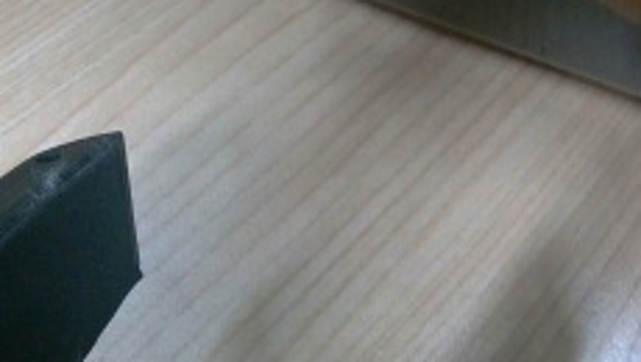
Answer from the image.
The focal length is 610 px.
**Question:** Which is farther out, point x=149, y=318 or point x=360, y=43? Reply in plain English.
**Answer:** I'd go with point x=360, y=43.

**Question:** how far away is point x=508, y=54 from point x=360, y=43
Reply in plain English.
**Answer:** Approximately 0.037 meters.

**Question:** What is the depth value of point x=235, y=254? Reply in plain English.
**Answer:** 0.131 meters, roughly.

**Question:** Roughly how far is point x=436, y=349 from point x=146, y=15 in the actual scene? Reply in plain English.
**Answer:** It's about 0.106 meters.

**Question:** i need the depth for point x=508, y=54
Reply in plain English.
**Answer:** The camera is 0.145 meters from point x=508, y=54.

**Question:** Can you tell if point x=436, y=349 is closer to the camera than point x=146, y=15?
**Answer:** yes

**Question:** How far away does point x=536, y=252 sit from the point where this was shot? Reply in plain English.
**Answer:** Roughly 0.128 meters.

